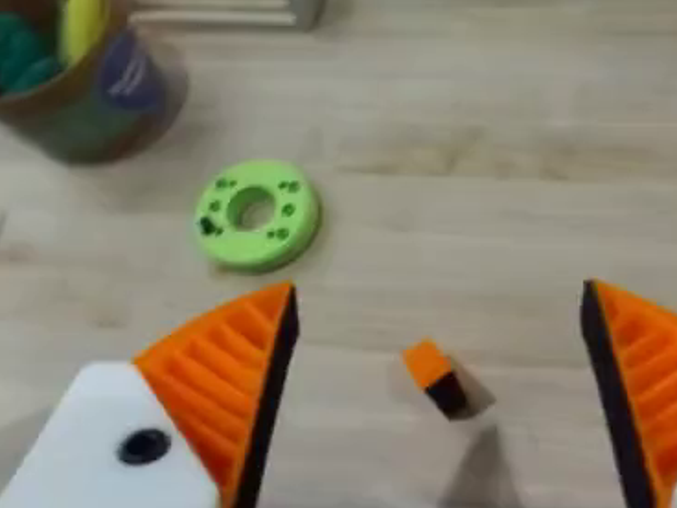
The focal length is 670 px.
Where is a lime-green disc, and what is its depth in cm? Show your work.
Position in the image: (256, 221)
Edge pixels: (195, 216), (319, 216)
Size in pixels = 319 - 195 = 124 px
Real size ≈ 9.1 cm
Depth = focal length * real size / size in pixels = 670 * 9.1 / 124 = 49.2 cm
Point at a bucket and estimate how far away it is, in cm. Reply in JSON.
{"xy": [87, 115], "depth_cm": 49.7}
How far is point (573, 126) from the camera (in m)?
0.492
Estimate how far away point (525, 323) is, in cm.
43.7
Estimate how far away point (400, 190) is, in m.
0.494
